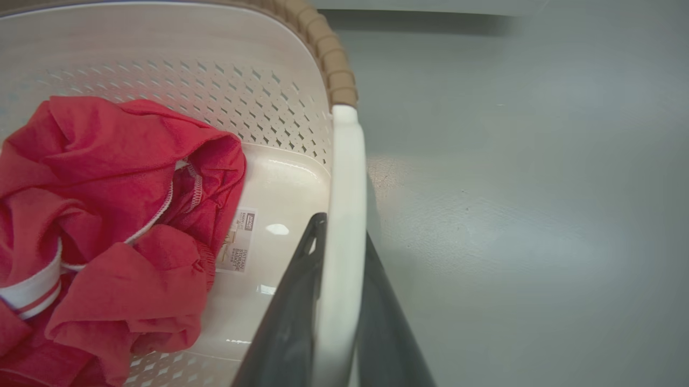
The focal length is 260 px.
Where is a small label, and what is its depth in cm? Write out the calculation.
Location: (230, 262)
Edge pixels: (229, 271), (245, 207)
Size in pixels = sqrt((245 - 229)**2 + (271 - 207)**2) = 66 px
Physical size ~ 5.5 cm
Depth = focal length * physical size / size in pixels = 260 * 5.5 / 66 = 21.7 cm
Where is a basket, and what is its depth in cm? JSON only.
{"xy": [238, 62], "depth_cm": 16.5}
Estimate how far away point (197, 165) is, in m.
0.208
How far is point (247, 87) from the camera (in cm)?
18.0
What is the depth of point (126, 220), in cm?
16.4
